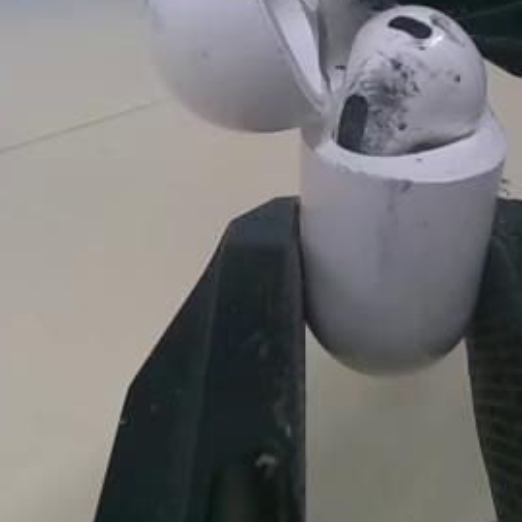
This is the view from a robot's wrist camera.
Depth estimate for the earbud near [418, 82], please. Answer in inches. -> Approximately 2.7 in
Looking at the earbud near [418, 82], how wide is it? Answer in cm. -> Approximately 1.3 cm
